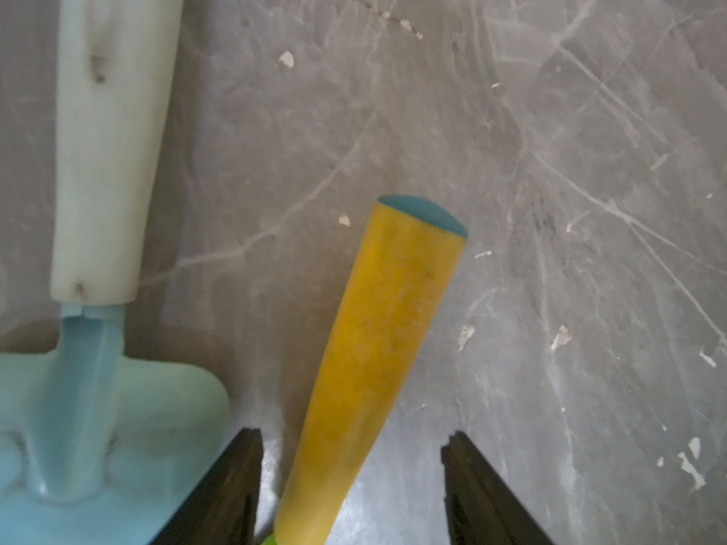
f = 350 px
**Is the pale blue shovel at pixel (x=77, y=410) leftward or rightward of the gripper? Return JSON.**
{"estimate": "left"}

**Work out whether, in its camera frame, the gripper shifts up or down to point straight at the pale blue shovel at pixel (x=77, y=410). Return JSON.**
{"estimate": "up"}

